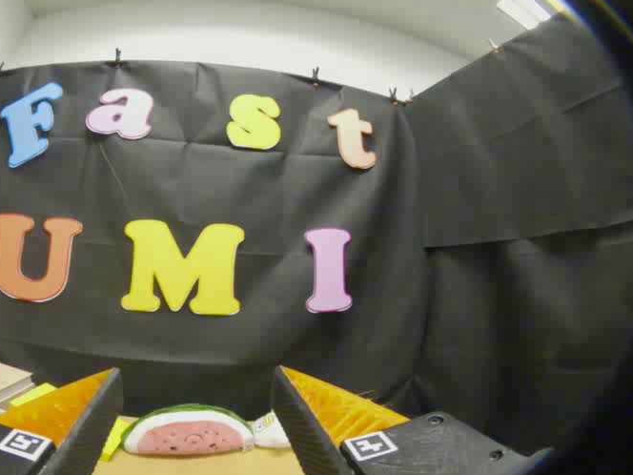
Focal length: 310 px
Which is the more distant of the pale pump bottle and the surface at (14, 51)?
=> This photo doesn't show any pale pump bottle.
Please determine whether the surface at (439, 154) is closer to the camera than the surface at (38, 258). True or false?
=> False
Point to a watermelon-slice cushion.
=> (188, 431)
